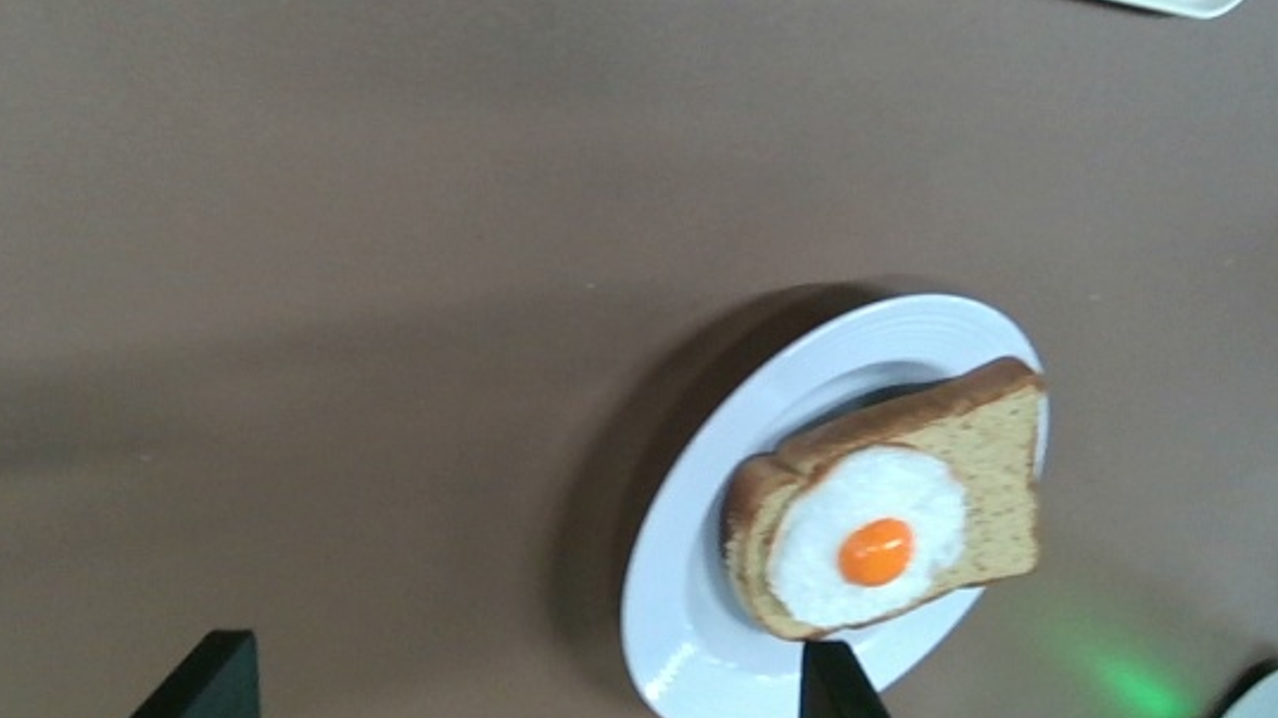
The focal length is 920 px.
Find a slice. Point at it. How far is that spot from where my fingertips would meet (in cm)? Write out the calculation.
Where the fingertips would meet: at (531, 689), depth ≈ 16.4 cm
Slice: at (891, 507), depth ≈ 37.6 cm
Forward = object depth − fingertip depth = 37.6 − 16.4 = 21.2 cm
Right of the fingertips ≈ 13.4 cm
Down from the fingertips ≈ 0.6 cm
Straight-line distance = √(forward² + right² + down²) = √(21.2² + 13.4² + 0.6²) = 25.1 cm
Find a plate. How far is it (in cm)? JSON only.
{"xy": [711, 674], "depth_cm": 39.3}
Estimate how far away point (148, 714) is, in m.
0.121
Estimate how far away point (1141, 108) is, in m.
0.410
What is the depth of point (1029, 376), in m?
0.370
